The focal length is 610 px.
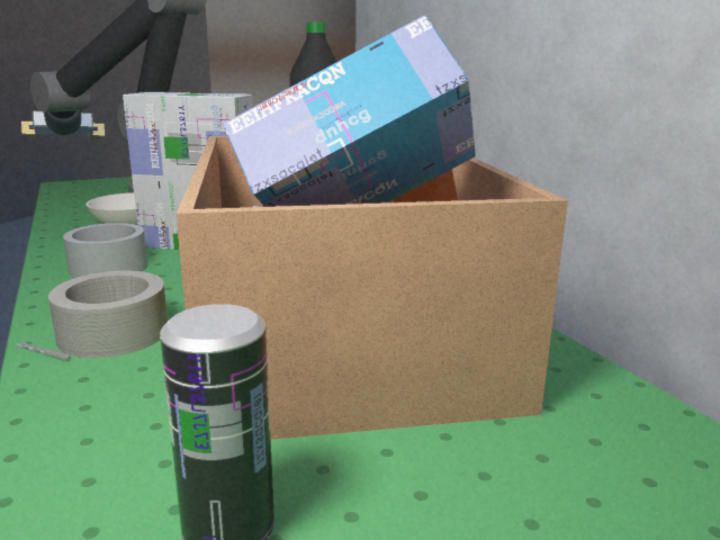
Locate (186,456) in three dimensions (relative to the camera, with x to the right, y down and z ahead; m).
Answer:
(-0.089, 0.096, 0.313)

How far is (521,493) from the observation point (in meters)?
0.392

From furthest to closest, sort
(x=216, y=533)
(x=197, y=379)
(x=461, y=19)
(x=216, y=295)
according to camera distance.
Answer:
(x=461, y=19) > (x=216, y=295) > (x=216, y=533) > (x=197, y=379)

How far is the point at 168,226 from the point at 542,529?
2.155ft

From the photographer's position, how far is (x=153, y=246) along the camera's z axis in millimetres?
871

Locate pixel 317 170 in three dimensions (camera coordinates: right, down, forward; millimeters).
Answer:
(-28, -66, 406)

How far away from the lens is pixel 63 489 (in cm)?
38.8

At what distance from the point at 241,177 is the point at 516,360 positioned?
428mm

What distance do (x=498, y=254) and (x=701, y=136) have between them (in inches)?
16.91

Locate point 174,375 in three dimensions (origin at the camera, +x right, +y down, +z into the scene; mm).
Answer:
(-91, 52, 298)

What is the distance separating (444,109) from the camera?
408mm

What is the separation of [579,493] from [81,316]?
42.9 cm

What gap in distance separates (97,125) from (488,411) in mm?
1142

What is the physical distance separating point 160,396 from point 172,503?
0.133 meters

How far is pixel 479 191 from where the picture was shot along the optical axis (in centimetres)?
55.6

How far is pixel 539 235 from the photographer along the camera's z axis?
1.396ft

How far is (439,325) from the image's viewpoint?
0.435 metres

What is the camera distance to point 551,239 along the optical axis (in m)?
0.428

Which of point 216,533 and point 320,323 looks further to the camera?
point 320,323

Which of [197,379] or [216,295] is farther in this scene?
[216,295]

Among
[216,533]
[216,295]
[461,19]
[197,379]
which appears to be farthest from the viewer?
[461,19]

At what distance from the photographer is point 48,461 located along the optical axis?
0.414 meters

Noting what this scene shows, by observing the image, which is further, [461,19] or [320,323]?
[461,19]
